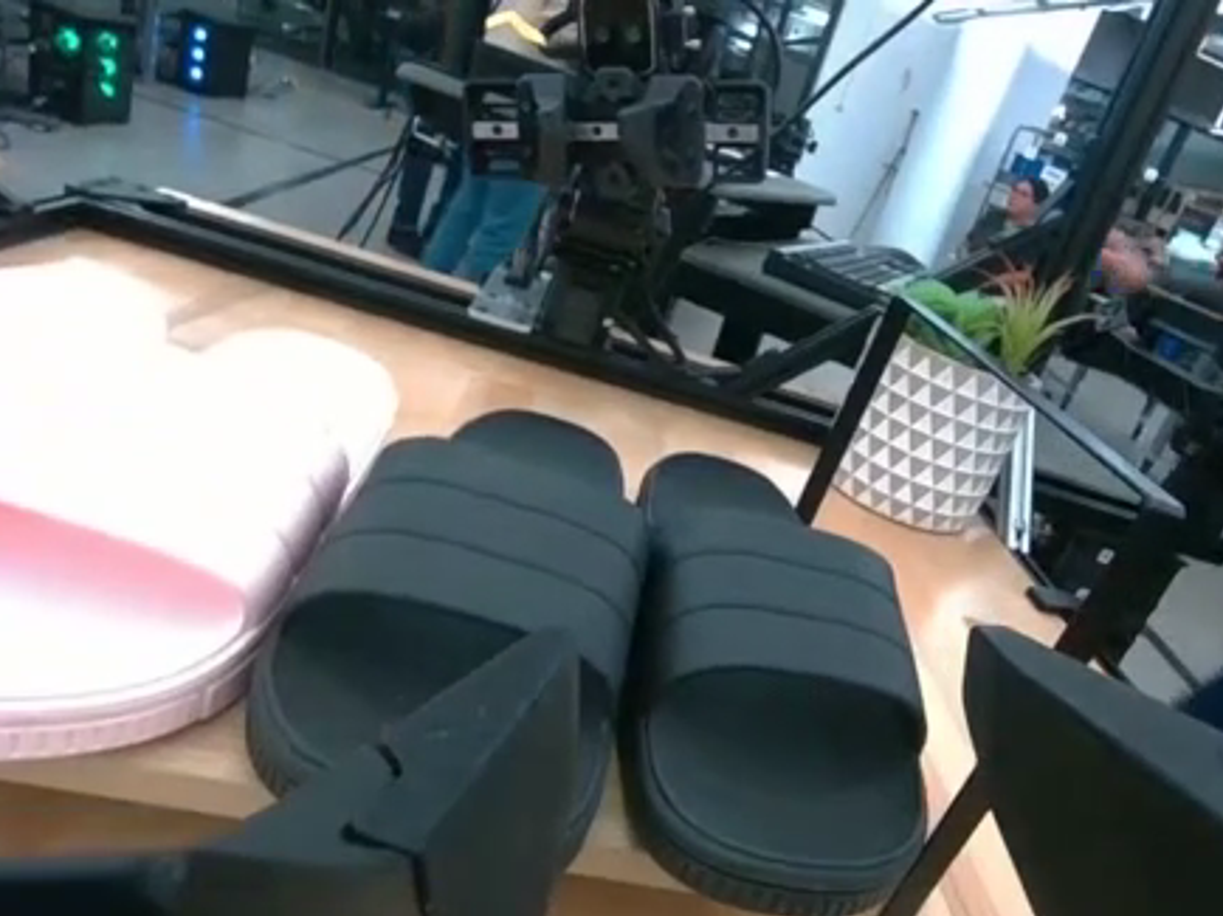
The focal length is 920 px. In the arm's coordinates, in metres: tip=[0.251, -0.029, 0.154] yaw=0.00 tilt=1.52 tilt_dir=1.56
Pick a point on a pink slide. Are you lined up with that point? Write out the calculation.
Pink slide: at (40, 596)
Spot straight below the gripper: below the picture
Offset right in the picture: about -0.156 m
Offset up in the picture: about 0.112 m
Picture right, in the arm's axes = (cos(yaw), sin(yaw)) = (cos(0.00), sin(0.00)) = (1.000, 0.000)
Picture up, in the arm's axes = (-sin(yaw), cos(yaw)) = (0.000, 1.000)
Move = offset right * picture right + offset up * picture up = -0.156 * (1.000, 0.000) + 0.112 * (0.000, 1.000) = (-0.156, 0.112) m
Target = tip + move = (0.251, -0.029) + (-0.156, 0.112) = (0.095, 0.083) m
Length of the move = sqrt((-0.156)^2 + 0.112^2) = 0.192 m
Lined up (within 0.02 m)? 0.192 >= 0.02, so no
